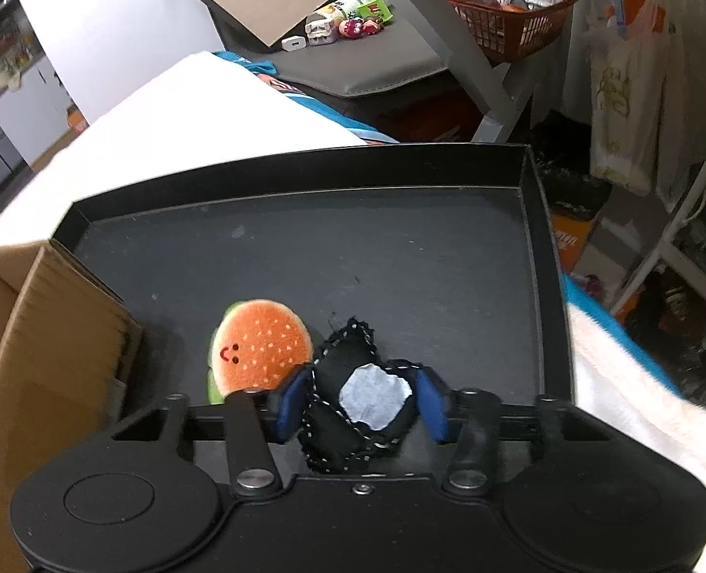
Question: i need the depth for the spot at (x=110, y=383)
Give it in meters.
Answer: From the viewpoint of this photo, the spot at (x=110, y=383) is 0.167 m away.

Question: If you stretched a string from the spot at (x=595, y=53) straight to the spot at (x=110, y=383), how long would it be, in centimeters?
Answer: The spot at (x=595, y=53) and the spot at (x=110, y=383) sit about 58.1 cm from each other.

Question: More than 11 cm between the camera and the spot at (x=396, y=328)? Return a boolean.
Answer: True

